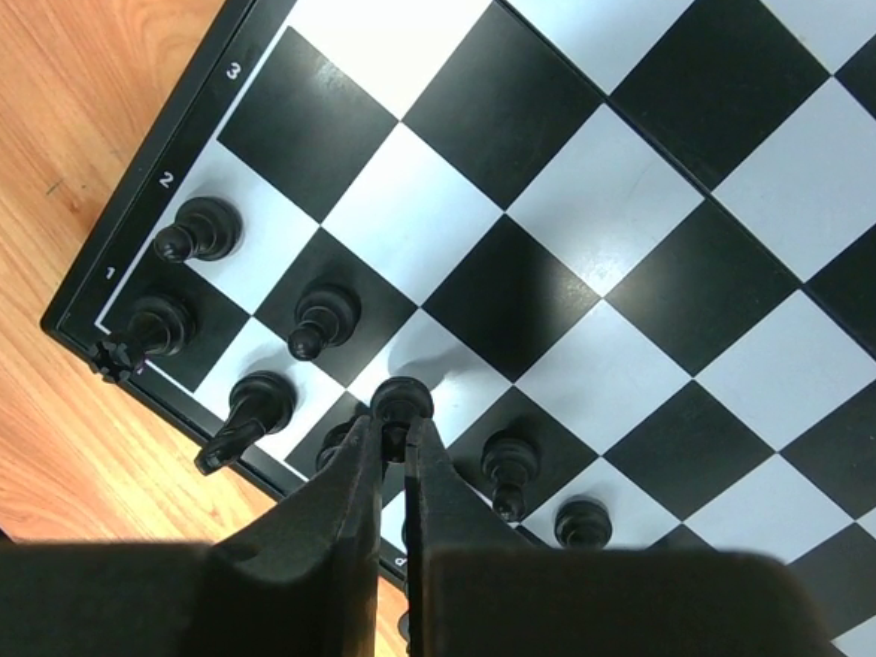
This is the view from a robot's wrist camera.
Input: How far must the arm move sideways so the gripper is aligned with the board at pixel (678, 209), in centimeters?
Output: right 6.3 cm
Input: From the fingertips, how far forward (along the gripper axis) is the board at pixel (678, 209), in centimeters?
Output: about 3.6 cm
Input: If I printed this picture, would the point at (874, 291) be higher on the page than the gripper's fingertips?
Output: yes
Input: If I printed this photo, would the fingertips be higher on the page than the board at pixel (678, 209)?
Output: no
